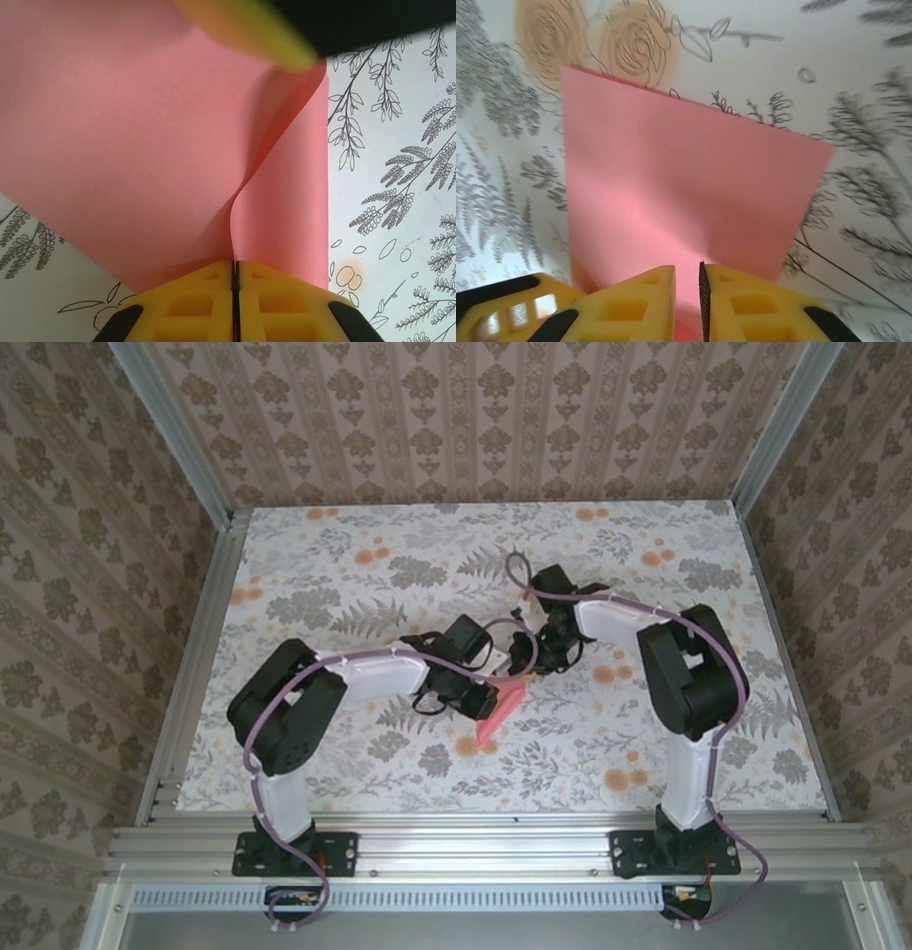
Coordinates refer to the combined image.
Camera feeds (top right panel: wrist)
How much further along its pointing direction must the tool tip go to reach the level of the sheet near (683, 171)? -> around 15 millimeters
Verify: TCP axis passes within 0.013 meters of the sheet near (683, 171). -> no
